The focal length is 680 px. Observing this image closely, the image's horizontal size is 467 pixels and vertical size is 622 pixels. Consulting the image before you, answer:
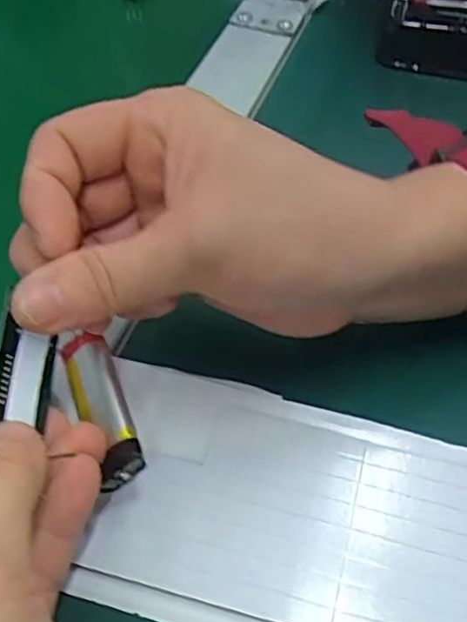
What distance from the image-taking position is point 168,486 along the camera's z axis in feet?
0.69

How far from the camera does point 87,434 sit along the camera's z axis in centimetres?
18.9

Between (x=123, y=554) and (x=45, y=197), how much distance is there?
0.342ft

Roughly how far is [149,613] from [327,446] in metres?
0.07

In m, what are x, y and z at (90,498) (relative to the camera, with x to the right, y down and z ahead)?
(-0.038, 0.051, 0.181)

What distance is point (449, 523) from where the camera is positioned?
0.663 ft

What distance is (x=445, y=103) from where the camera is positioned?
0.38 metres

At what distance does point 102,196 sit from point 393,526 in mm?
134

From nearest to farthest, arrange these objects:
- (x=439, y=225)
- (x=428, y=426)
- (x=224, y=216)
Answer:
(x=224, y=216) → (x=439, y=225) → (x=428, y=426)

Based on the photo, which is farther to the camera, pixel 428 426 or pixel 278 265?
pixel 428 426

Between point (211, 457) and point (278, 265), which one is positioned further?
point (211, 457)

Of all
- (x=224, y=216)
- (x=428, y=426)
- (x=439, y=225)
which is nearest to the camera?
(x=224, y=216)

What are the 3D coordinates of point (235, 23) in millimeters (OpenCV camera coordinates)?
(1, -170, 411)

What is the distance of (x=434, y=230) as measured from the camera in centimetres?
20.2

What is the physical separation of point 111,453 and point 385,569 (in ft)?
0.28

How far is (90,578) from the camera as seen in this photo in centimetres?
19.2

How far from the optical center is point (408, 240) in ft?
0.66

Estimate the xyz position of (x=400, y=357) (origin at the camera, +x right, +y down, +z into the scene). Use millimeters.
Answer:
(61, 17, 243)

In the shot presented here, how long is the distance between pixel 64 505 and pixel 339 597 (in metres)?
0.08

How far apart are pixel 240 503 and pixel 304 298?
2.63 inches

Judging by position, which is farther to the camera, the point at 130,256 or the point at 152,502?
the point at 152,502

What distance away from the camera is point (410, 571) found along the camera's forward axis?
192 millimetres

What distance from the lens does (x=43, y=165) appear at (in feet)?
0.64
